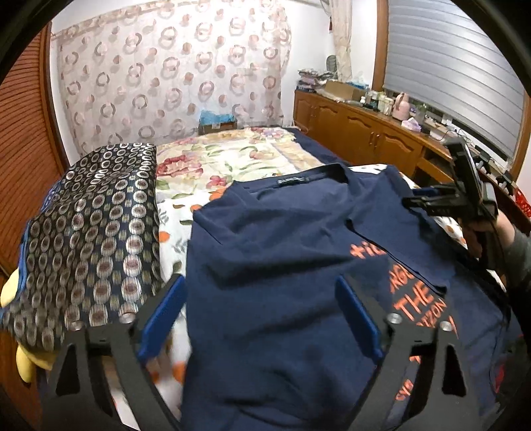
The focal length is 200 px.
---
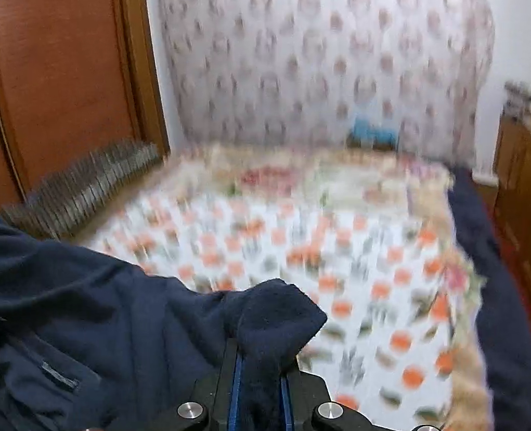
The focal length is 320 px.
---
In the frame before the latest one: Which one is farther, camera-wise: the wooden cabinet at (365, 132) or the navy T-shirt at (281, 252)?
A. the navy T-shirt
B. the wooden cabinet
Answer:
B
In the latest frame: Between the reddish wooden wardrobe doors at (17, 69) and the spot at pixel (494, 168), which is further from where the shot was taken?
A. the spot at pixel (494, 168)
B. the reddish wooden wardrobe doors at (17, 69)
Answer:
A
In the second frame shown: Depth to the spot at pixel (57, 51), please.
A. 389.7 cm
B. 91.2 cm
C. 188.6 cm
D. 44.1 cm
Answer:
B
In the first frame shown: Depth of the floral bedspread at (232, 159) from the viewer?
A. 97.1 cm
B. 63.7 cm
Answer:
A
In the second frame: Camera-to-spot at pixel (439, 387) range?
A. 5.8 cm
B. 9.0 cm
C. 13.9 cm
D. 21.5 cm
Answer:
D
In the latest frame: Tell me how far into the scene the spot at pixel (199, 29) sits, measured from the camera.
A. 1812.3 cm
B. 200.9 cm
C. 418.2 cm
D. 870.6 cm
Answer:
B
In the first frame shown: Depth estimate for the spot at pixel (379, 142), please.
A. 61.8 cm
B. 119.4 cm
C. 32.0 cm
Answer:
B
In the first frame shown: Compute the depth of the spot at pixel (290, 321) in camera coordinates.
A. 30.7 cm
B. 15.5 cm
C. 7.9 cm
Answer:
B
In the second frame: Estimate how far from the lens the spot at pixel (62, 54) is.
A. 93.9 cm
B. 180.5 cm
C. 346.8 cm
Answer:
A
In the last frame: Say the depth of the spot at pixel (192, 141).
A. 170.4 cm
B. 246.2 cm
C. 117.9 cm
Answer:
B
